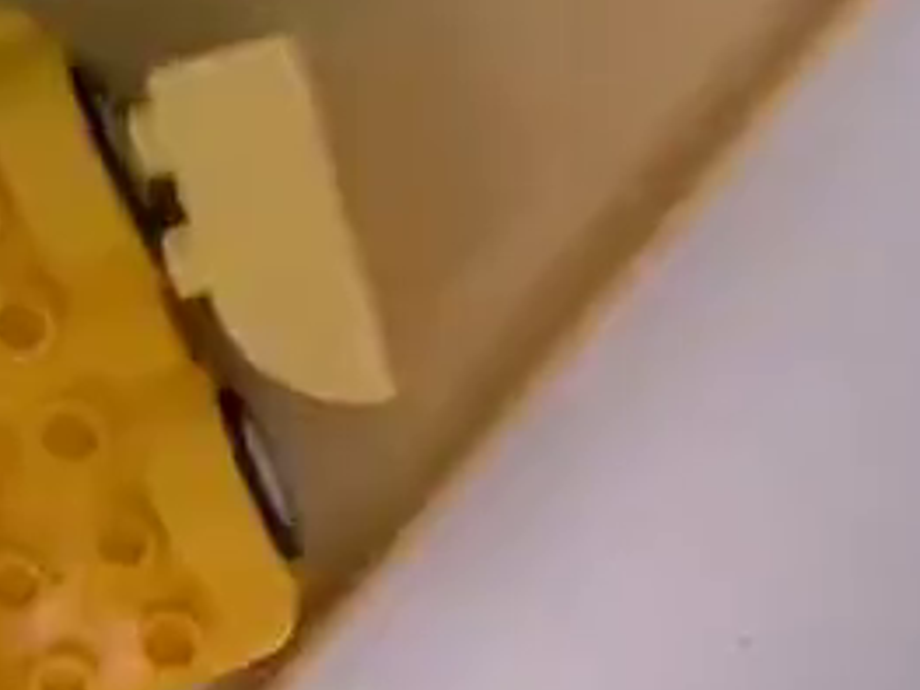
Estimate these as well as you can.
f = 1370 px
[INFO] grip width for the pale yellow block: 0.024 meters.
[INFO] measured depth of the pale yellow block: 0.176 meters.
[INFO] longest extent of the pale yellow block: 0.046 meters.
